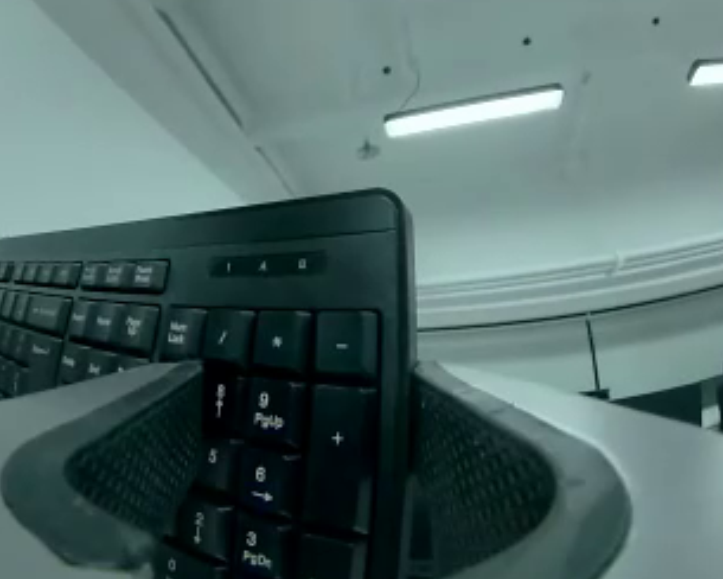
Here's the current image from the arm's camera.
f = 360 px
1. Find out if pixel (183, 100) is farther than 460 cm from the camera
No
